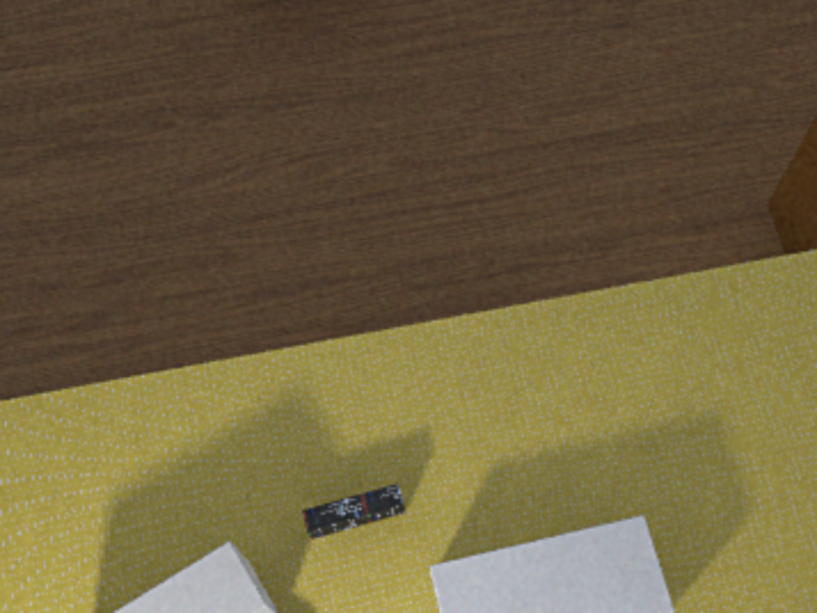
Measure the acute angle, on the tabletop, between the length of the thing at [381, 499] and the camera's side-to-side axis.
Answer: ~15°
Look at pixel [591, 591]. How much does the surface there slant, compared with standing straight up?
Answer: ~90°
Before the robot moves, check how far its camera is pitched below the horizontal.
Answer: ~64°
